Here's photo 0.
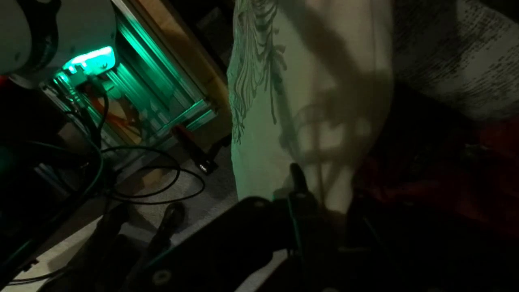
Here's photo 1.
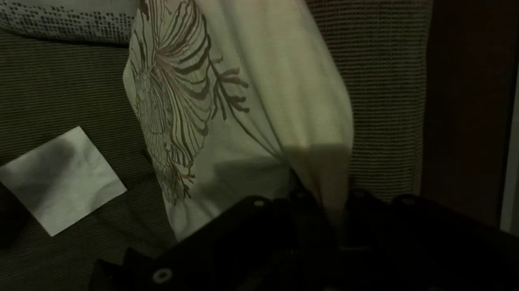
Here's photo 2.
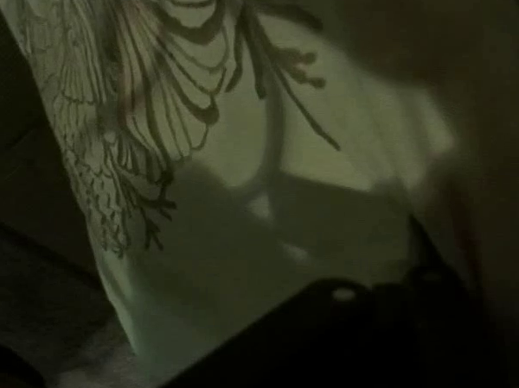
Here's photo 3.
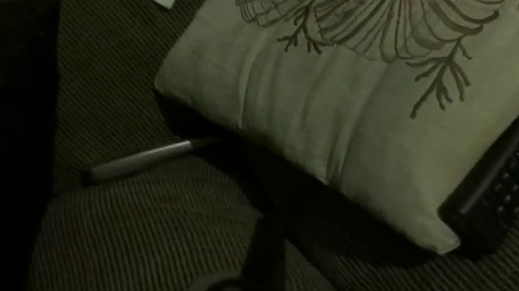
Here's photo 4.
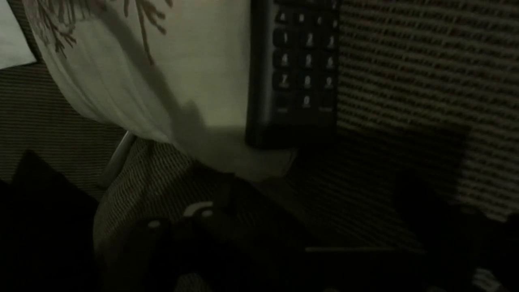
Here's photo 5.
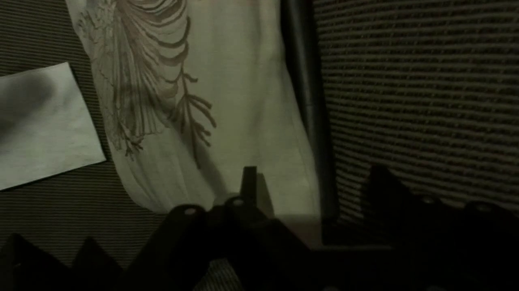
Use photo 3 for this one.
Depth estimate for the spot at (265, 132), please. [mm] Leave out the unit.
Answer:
507
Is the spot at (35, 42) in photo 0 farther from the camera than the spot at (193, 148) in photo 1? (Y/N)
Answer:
Y
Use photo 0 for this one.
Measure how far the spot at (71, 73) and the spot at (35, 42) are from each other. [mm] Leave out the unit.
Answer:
99
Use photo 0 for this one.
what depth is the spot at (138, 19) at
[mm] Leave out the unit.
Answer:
478
